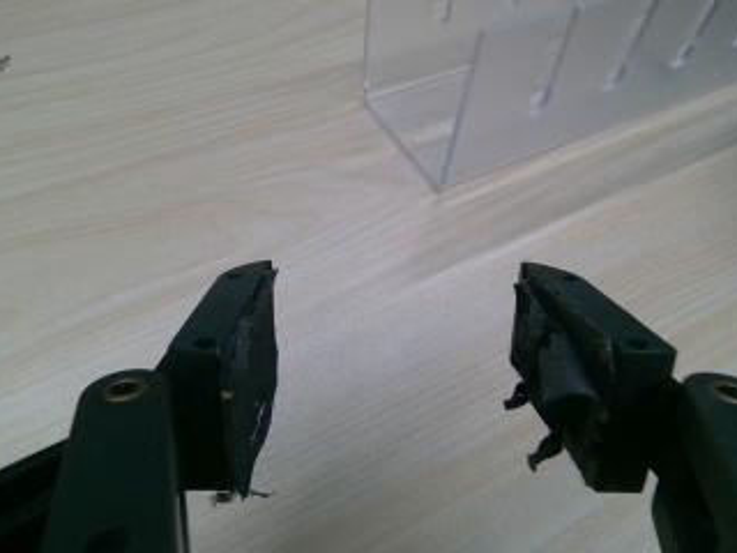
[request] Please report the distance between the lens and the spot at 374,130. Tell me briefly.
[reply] In this image, the depth of the spot at 374,130 is roughly 22.3 cm.
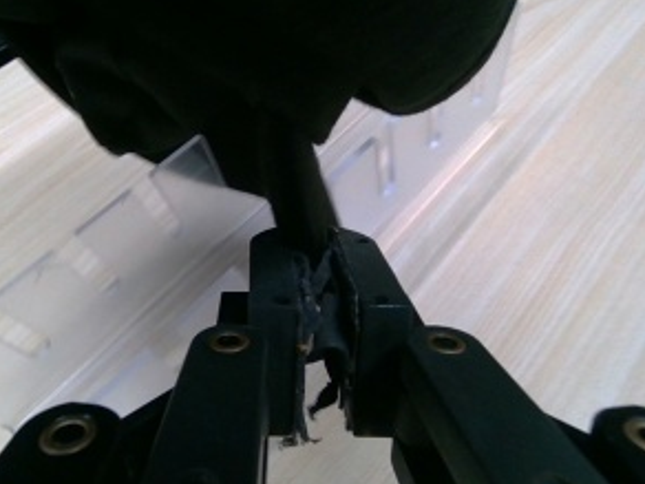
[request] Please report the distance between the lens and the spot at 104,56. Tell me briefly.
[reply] In this image, the depth of the spot at 104,56 is roughly 8.4 cm.
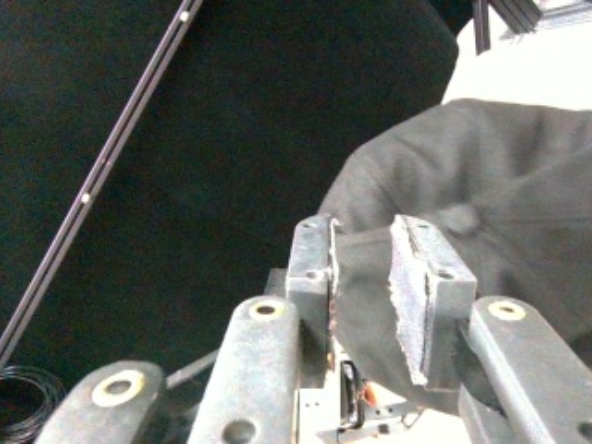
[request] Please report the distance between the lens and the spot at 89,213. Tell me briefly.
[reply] In this image, the depth of the spot at 89,213 is roughly 115.1 cm.
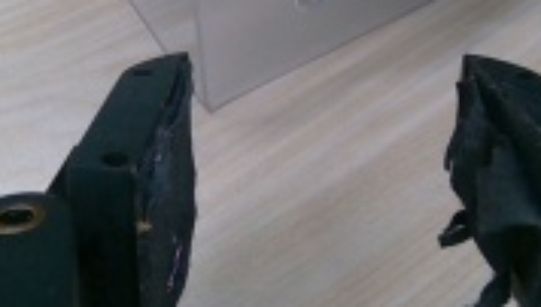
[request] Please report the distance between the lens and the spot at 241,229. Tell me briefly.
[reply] In this image, the depth of the spot at 241,229 is roughly 18.2 cm.
